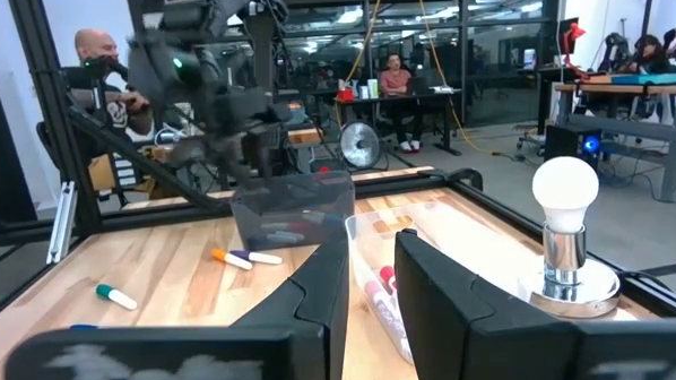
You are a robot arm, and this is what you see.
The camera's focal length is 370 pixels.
line length the dark grey tray located at 288,210 to point 57,80 (m) = 0.45
the dark grey tray located at 288,210 z-depth (m) = 0.55
point 271,229 observed depth (m) = 0.56
deeper object, point 606,195 vs point 57,80 = point 606,195
